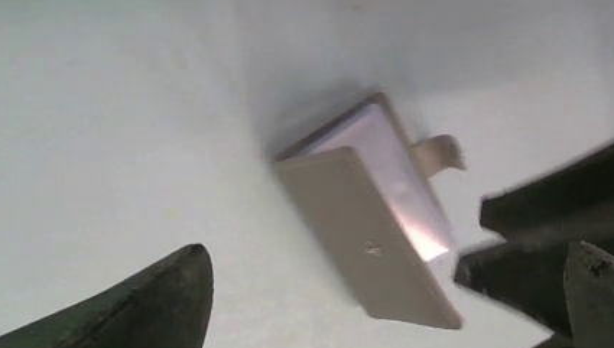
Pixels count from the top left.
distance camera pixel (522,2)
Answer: 40.8 cm
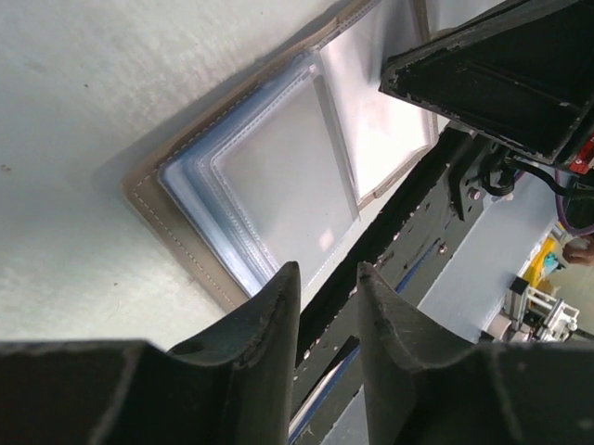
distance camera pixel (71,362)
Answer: 3.4 cm
